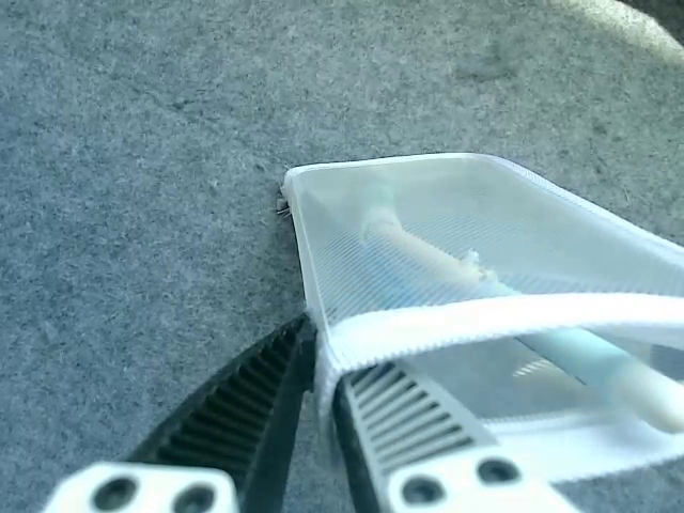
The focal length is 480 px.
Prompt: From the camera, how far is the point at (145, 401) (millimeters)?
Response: 263

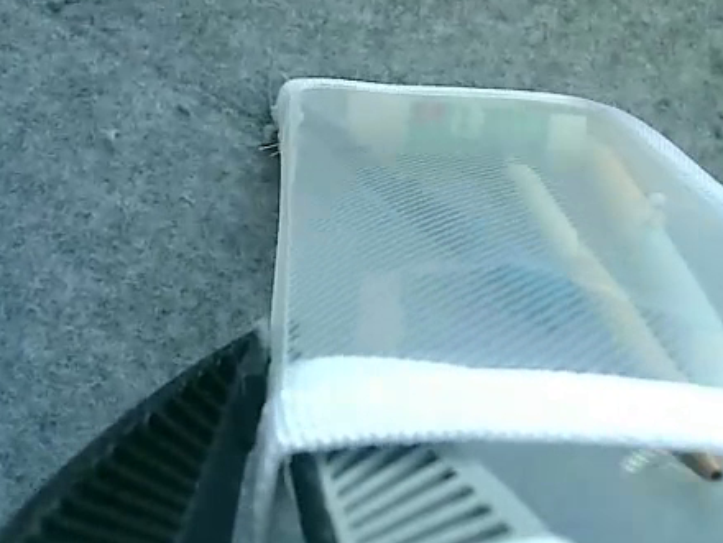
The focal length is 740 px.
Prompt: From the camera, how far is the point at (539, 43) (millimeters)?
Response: 281

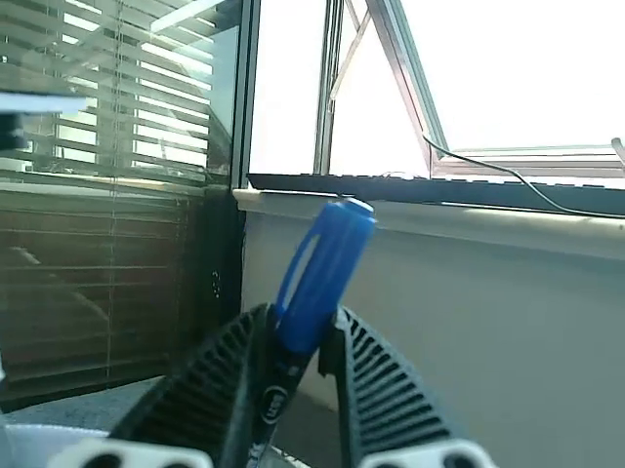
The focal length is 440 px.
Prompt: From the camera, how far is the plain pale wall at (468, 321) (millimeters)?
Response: 422

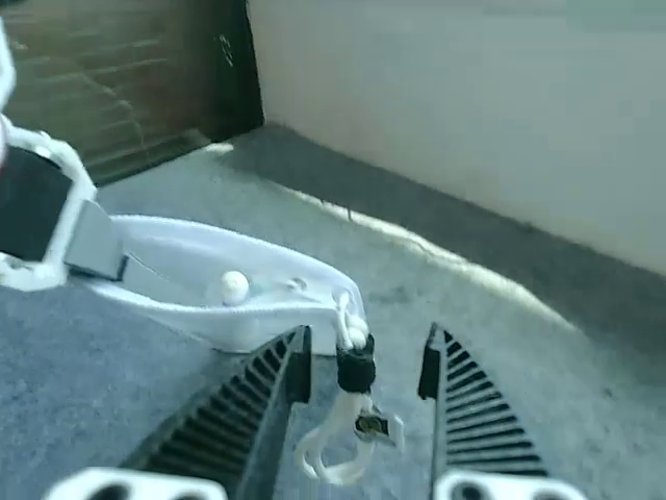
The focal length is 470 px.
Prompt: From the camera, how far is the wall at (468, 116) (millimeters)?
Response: 491

